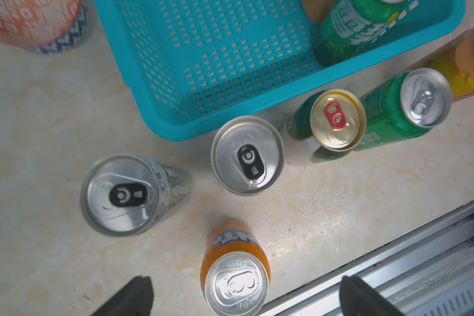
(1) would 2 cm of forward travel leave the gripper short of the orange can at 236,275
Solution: yes
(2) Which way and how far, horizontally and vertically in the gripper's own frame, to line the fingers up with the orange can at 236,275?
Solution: To center the orange can at 236,275 on the tool axis, the gripper moves 0.3 cm to the left and 6.4 cm down.
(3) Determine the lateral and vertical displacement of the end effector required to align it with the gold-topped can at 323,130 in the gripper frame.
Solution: 7.6 cm to the right and 3.1 cm up should do it.
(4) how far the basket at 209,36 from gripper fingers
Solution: Estimated at 30.1 cm.
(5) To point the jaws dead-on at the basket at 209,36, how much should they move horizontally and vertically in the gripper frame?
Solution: In the gripper's own frame, pointing the fingers straight at the basket at 209,36 calls for a shift of 4.3 cm to the left and 11.1 cm up.
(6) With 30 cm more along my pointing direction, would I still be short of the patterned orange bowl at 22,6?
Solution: no
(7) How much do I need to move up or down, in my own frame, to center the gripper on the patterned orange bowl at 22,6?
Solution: About 12.9 cm up.
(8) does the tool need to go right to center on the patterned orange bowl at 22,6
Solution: no
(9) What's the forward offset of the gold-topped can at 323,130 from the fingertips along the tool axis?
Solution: I'd say 11.8 cm.
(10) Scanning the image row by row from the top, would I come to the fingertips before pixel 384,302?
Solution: Yes.
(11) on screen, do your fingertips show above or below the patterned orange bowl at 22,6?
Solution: In the 2D image, the fingertips are below the patterned orange bowl at 22,6.
